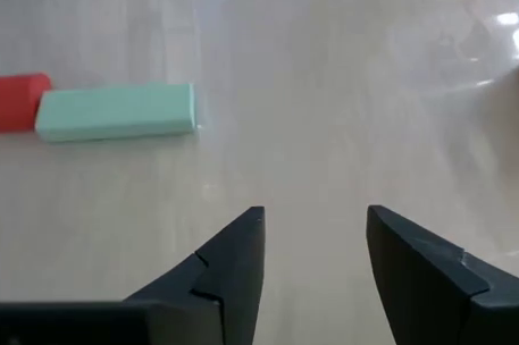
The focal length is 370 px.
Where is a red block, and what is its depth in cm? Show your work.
Position in the image: (10, 102)
Opposite edges: (12, 74), (16, 132)
Size in pixels = sqrt((16 - 12)^2 + (132 - 74)^2) = 58 px
Real size ≈ 3.5 cm
Distance from the camera = focal length * real size / size in pixels = 370 * 3.5 / 58 = 22.3 cm
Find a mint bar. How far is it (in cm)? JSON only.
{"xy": [116, 111], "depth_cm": 21.9}
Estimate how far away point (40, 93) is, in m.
0.23
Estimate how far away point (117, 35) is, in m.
0.27
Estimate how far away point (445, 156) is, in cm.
24.0
